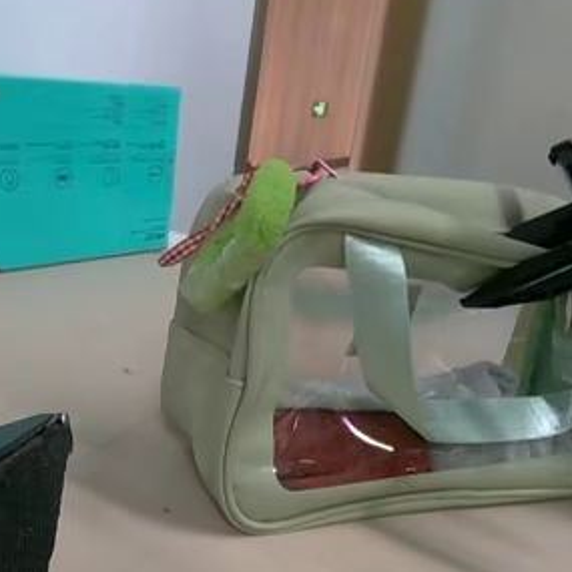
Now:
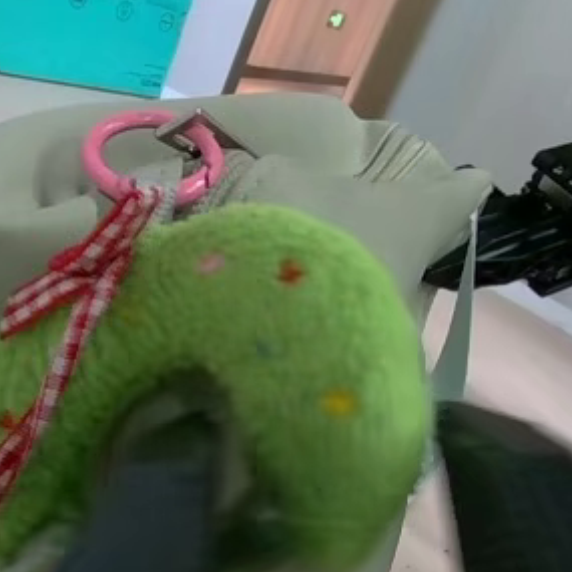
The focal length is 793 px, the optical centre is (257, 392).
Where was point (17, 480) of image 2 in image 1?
moved
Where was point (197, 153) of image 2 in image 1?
moved
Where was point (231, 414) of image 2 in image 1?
moved
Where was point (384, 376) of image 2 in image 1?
moved
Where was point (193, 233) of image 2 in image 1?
moved
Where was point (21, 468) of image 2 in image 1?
moved
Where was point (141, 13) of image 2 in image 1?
[128, 173]
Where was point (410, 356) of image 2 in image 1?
moved
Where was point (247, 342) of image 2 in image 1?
moved
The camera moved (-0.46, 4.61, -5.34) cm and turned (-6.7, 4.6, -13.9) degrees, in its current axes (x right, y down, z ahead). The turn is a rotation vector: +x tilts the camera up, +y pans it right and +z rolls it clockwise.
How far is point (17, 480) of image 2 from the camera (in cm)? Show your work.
Match in image 1: it moved, so can't triangulate
Depth ≈ 9.8 cm
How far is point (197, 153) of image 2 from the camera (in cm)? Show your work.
Match in image 1: it moved, so can't triangulate
Depth ≈ 13.3 cm
